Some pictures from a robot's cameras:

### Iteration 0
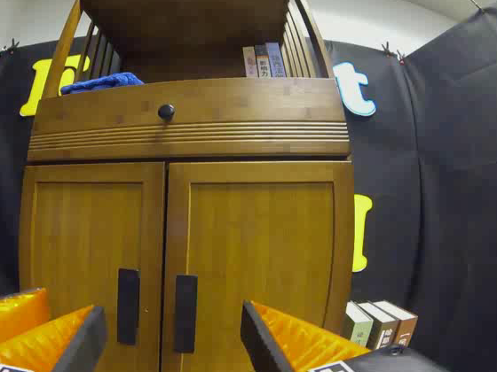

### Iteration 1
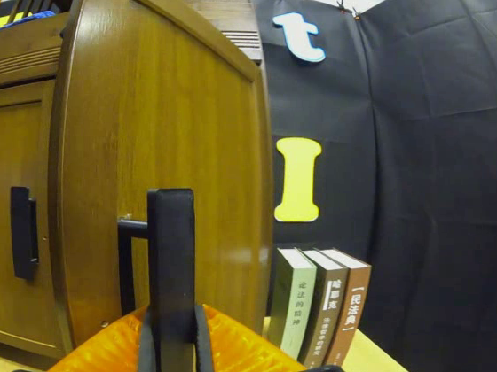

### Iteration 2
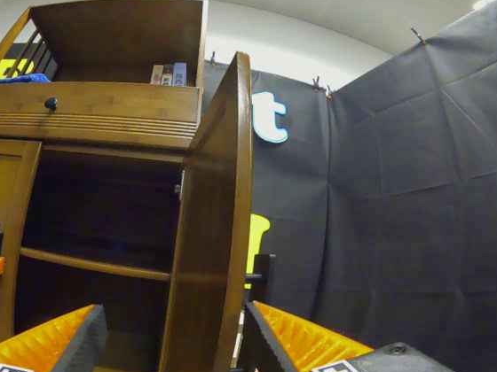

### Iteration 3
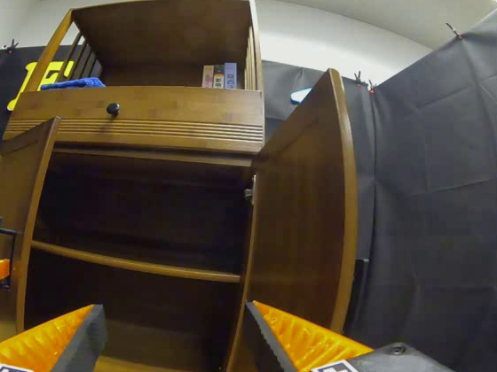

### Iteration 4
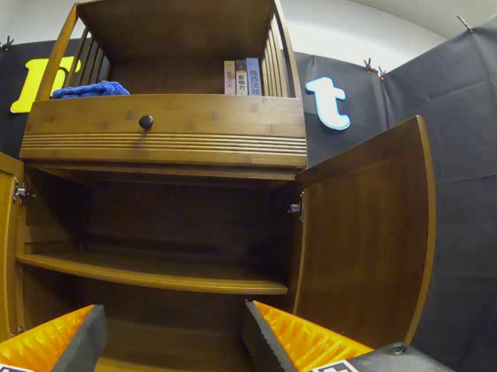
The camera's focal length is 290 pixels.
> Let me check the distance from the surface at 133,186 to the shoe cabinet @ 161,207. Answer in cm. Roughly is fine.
12
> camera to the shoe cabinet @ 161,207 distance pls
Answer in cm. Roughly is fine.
86
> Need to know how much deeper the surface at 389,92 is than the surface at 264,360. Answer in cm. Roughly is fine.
121
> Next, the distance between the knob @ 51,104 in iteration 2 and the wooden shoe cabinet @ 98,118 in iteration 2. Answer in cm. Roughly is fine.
11
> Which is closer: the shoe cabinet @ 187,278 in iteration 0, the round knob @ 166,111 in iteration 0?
shoe cabinet
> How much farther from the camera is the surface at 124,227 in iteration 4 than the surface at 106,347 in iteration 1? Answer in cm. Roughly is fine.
75
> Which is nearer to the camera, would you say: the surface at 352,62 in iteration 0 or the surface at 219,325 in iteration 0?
surface at 219,325 in iteration 0
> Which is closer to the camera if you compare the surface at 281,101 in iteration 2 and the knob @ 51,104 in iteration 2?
knob @ 51,104 in iteration 2
